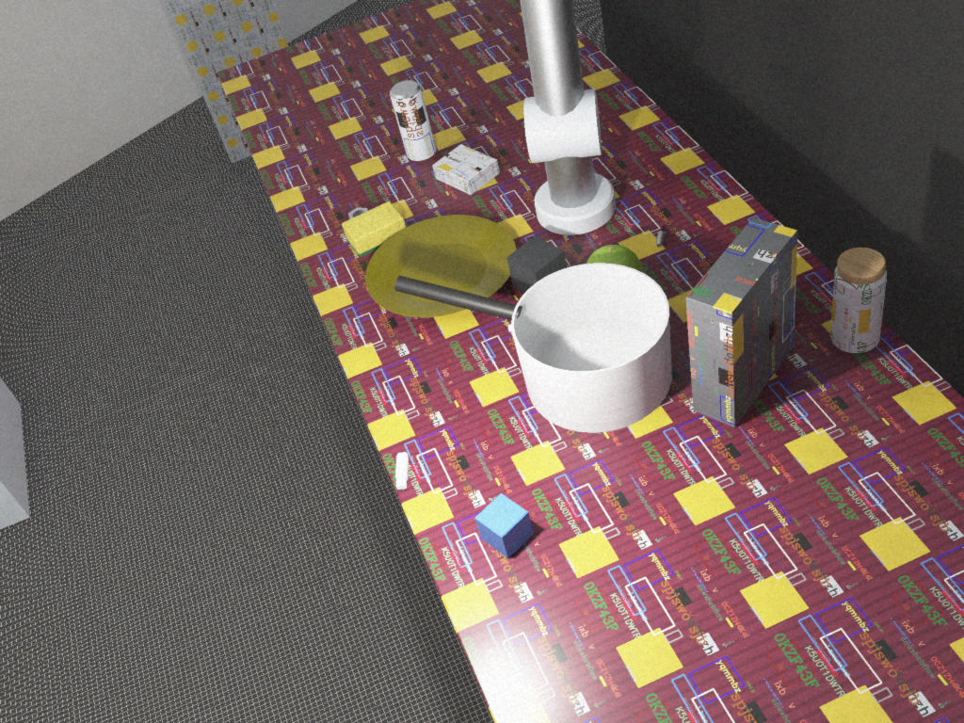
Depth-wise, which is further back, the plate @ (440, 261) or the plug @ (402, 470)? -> the plate
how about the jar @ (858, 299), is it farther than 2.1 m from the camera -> no
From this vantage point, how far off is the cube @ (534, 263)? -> 1.5 m
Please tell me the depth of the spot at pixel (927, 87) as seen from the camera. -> 1.5 m
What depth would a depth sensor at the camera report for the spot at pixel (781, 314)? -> 1.3 m
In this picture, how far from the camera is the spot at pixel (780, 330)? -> 1.3 m
